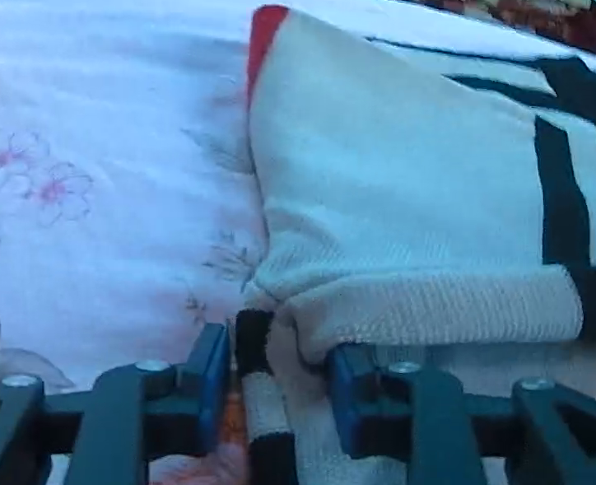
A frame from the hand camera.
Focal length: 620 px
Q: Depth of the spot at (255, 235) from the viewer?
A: 18.9 centimeters.
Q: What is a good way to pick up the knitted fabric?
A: Pinch a fold gently
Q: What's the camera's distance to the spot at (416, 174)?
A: 20.7 centimeters.
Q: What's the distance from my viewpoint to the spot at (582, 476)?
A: 6.8 centimeters.
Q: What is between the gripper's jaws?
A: Part of the knitted fabric
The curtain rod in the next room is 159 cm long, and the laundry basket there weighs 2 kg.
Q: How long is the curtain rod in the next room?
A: The curtain rod is 159 cm long.
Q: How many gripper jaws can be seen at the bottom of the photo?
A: There are two gripper jaws.
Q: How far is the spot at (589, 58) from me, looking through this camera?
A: 38.0 centimeters.
